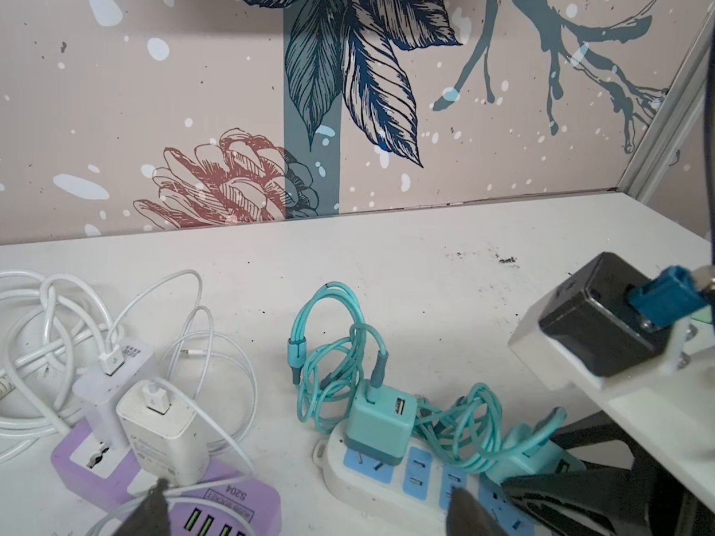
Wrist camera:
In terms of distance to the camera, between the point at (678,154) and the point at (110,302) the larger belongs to the point at (678,154).
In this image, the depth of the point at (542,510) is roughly 9.0in.
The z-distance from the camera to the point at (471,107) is 24.9in.
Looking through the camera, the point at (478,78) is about 24.0in away.
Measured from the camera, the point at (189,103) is 18.9in away.
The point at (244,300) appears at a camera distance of 16.5in.
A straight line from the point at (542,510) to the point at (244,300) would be 12.4in long.
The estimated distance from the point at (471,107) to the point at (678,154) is 15.5in.
